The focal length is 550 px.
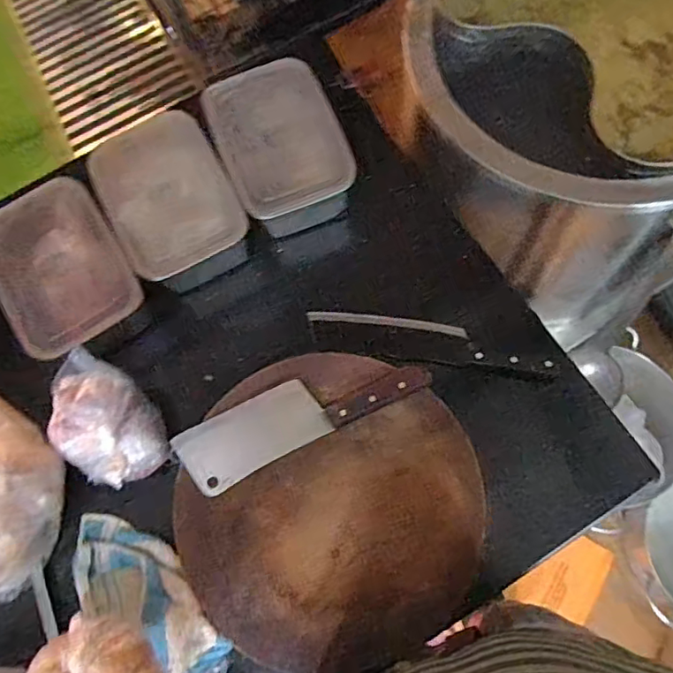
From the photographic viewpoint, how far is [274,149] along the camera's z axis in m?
0.70

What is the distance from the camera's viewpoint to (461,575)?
593 mm

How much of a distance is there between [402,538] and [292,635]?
6.04 inches

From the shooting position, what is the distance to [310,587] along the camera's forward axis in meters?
0.60

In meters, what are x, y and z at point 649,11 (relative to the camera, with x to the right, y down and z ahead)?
(0.424, -0.439, 0.750)

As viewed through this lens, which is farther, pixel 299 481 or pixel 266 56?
pixel 266 56

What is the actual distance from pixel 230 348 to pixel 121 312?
136mm

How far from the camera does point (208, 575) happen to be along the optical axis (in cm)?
60.0

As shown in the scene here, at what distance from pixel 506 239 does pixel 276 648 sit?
1.931 ft

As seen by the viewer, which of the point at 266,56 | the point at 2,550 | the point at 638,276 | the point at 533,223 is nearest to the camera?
the point at 2,550

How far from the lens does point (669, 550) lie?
3.909 feet

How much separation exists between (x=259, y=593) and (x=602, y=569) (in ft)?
2.96

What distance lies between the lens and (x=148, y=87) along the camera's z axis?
175.3cm

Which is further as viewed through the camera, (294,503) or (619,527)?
(619,527)

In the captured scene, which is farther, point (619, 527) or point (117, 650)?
point (619, 527)

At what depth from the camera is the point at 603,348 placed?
1.15 m

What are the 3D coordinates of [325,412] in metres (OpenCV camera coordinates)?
(-0.013, 0.088, 0.638)

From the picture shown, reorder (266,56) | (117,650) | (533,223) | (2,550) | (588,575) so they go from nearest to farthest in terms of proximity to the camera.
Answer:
(117,650) < (2,550) < (533,223) < (588,575) < (266,56)

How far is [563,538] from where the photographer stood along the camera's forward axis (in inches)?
24.32

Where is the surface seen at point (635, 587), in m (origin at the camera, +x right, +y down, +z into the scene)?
(0.626, 0.526, 1.160)

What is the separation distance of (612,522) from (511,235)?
2.521ft

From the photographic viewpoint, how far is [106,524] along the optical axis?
0.65 m

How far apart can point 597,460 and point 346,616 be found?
335 millimetres
